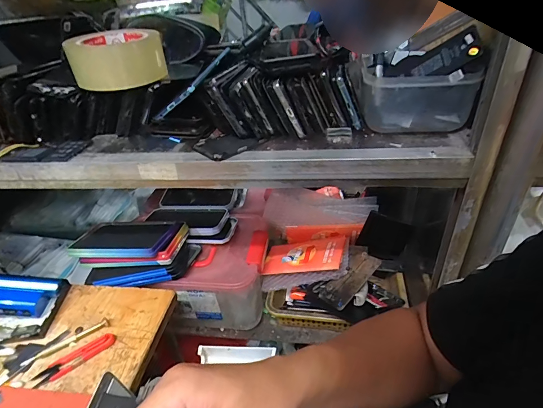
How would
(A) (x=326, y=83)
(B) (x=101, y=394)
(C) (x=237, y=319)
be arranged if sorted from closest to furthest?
(B) (x=101, y=394) < (A) (x=326, y=83) < (C) (x=237, y=319)

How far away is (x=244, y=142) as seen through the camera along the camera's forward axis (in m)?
0.416

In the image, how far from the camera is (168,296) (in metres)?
0.512

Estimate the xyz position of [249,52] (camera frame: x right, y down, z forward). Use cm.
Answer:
(-3.2, -22.0, 47.8)

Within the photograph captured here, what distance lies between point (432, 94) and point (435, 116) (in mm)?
32

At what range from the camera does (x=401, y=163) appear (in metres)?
0.352

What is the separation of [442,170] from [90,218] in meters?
0.831

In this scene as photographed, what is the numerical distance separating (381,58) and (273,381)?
0.386 metres

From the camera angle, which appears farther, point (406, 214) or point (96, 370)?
point (406, 214)

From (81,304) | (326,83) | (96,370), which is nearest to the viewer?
(326,83)

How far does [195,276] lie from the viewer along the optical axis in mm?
580

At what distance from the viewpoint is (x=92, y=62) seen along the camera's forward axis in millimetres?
387

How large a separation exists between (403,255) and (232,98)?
443 mm

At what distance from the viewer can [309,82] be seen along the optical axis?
0.387m

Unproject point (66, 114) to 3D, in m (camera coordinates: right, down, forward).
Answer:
(-0.274, -0.120, 0.440)

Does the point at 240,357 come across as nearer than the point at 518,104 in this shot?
No

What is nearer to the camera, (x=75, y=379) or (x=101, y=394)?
(x=101, y=394)

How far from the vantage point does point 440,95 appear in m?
0.352

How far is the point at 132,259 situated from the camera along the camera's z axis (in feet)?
1.852

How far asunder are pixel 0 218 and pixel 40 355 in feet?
1.906

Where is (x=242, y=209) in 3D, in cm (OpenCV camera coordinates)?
(-6.4, 1.3, 72.8)

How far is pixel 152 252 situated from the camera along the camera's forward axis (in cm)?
54.4

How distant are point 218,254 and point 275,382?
1.379 ft
